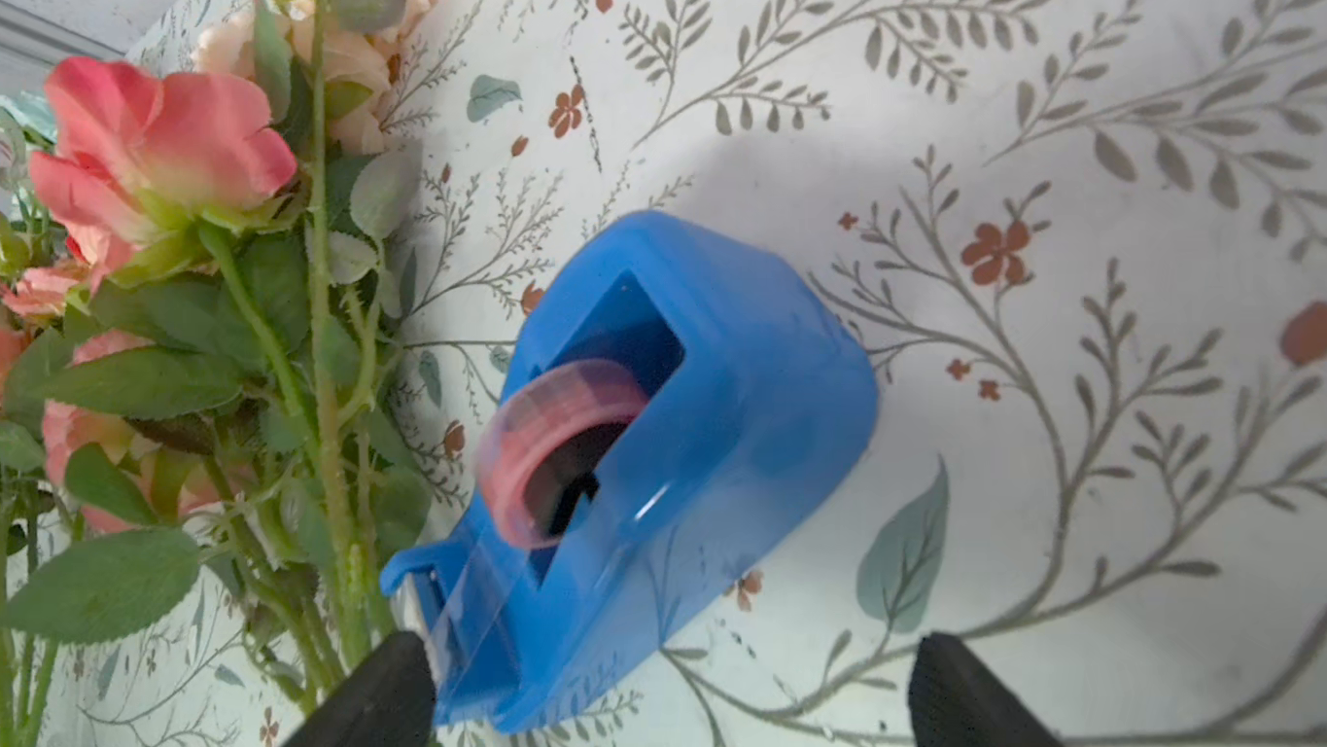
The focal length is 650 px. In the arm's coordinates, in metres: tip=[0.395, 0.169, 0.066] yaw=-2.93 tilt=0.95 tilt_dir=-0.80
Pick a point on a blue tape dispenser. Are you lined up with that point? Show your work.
Blue tape dispenser: pixel (676, 459)
Spot straight below the gripper: (831, 627)
Error right in the picture ≈ -0.005 m
Error up in the picture ≈ 0.029 m
Picture right, in the arm's axes = (cos(yaw), sin(yaw)) = (cos(-2.93), sin(-2.93)) = (-0.978, -0.210)
Picture up, in the arm's axes = (-sin(yaw), cos(yaw)) = (0.210, -0.978)
Move = error right × picture right + error up × picture up = -0.005 × (-0.978, -0.210) + 0.029 × (0.210, -0.978) = (0.011, -0.027) m
Goal = tip + move = (0.395, 0.169) + (0.011, -0.027) = (0.406, 0.142) m
Distance to move = √(0.011² + (-0.027)²) = 0.029 m
Lined up (within 0.02 m)? 0.029 ≥ 0.02, so no
